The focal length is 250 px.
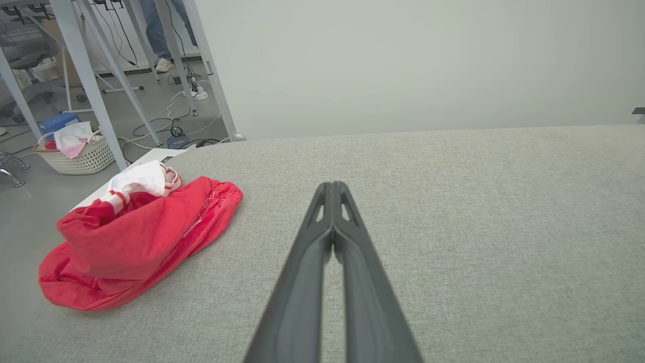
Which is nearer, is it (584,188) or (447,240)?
(447,240)

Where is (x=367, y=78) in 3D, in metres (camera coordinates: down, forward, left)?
(-0.239, 0.615, -0.115)

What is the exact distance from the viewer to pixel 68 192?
994 mm

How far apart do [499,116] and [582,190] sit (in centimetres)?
44.2

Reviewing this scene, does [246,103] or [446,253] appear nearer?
[446,253]

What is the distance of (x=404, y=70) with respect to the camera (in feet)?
1.965

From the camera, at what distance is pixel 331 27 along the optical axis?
21.67 inches

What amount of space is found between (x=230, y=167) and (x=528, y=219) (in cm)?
39.9

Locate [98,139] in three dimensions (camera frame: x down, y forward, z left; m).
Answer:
(-0.150, 1.054, 0.989)

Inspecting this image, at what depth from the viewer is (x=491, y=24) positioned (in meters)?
0.523

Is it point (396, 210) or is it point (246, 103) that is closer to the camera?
point (396, 210)

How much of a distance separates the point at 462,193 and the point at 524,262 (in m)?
0.096

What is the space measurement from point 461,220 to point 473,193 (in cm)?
5.1

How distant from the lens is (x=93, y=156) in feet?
3.436

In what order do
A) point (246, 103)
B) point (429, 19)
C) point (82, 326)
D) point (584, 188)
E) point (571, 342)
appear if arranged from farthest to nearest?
point (246, 103)
point (429, 19)
point (584, 188)
point (82, 326)
point (571, 342)

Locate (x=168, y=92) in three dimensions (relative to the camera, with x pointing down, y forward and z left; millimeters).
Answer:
(-659, 1960, 1239)

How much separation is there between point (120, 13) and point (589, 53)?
9.176 feet

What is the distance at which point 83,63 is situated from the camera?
0.771m

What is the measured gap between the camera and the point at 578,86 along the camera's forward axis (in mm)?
590

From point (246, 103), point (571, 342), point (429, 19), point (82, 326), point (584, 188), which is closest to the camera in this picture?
point (571, 342)

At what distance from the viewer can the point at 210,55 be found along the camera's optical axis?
1.991ft

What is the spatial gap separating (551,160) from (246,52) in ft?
2.083

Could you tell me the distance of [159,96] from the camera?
192.2 cm
